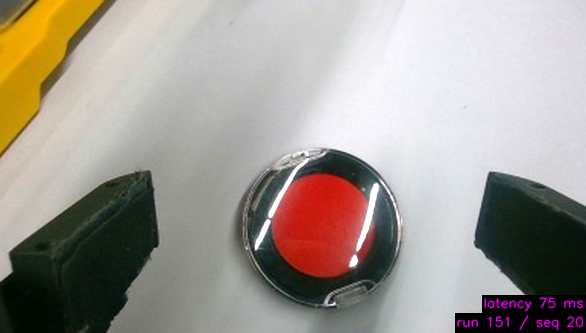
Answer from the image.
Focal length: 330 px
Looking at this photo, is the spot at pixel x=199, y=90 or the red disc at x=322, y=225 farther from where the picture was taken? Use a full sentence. Comparing the red disc at x=322, y=225 and the spot at pixel x=199, y=90, the more distant object is the spot at pixel x=199, y=90.
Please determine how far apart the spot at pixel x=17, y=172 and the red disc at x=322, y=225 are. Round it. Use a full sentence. Measured point to point, the spot at pixel x=17, y=172 and the red disc at x=322, y=225 are 14 centimetres apart.
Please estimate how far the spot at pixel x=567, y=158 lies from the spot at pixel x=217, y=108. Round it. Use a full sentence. In the real scene, the spot at pixel x=567, y=158 and the spot at pixel x=217, y=108 are separated by 17 centimetres, point to point.
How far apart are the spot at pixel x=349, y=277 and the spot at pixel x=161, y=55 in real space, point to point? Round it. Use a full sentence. From the spot at pixel x=349, y=277 to the spot at pixel x=161, y=55 it is 14 centimetres.
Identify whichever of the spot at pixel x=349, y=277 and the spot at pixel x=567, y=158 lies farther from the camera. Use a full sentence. Comparing the spot at pixel x=349, y=277 with the spot at pixel x=567, y=158, the object at greater depth is the spot at pixel x=567, y=158.
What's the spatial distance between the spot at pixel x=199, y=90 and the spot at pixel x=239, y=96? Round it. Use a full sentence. Measured point to point, the spot at pixel x=199, y=90 and the spot at pixel x=239, y=96 are 2 centimetres apart.
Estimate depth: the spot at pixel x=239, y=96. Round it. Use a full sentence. The distance between the lens and the spot at pixel x=239, y=96 is 16 centimetres.
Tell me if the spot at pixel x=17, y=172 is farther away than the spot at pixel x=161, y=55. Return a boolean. false
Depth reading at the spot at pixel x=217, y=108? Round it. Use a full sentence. Measured from the camera, the spot at pixel x=217, y=108 is 16 centimetres away.
